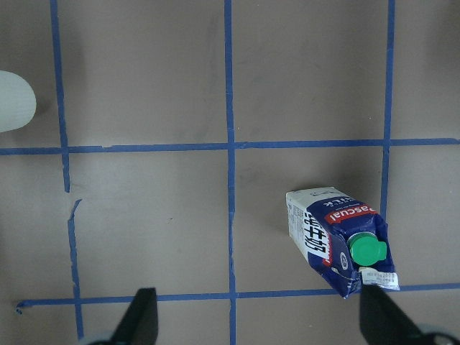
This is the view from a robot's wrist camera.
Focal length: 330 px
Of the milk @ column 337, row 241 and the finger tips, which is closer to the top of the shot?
the milk @ column 337, row 241
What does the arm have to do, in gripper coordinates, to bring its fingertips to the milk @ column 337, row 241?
right: 9.8 centimetres; down: 3.1 centimetres; forward: 18.6 centimetres
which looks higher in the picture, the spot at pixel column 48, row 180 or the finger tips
the spot at pixel column 48, row 180
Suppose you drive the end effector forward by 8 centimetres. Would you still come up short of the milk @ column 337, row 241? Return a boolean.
true
